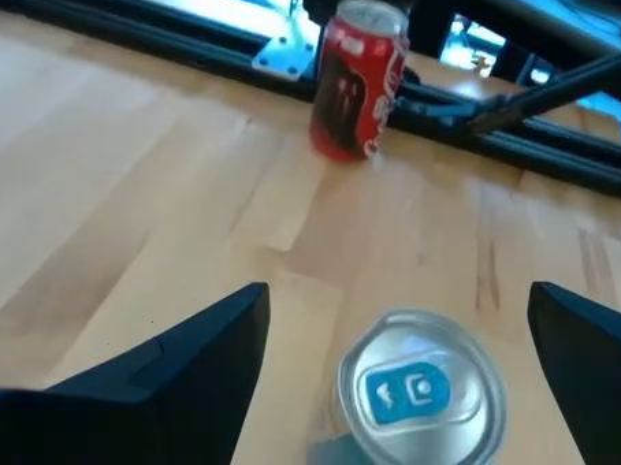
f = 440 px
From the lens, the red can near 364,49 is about 31.8 cm away.
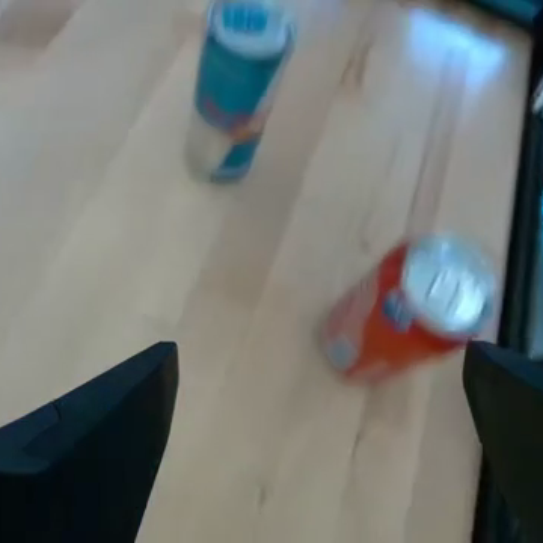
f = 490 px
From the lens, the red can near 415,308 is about 23.9 cm away.
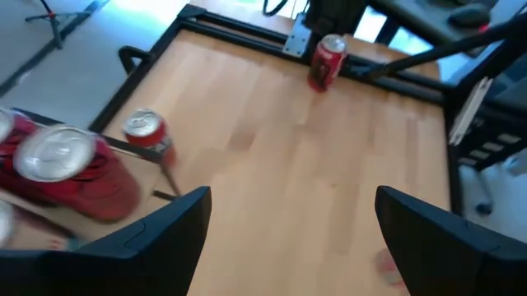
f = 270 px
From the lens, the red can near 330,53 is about 55.2 cm away.
